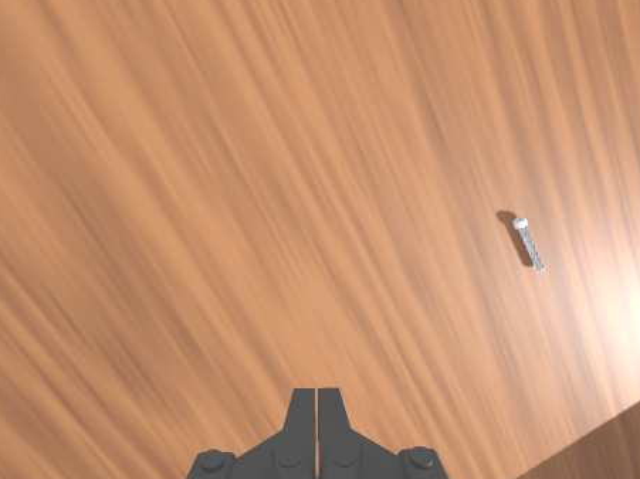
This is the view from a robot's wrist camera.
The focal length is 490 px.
estimated depth of the bolt at 528,241: 233mm
front-most of the surface at 57,289, the surface at 542,102: the surface at 57,289
point-to-point distance the surface at 429,190–the bolt at 528,241: 57mm
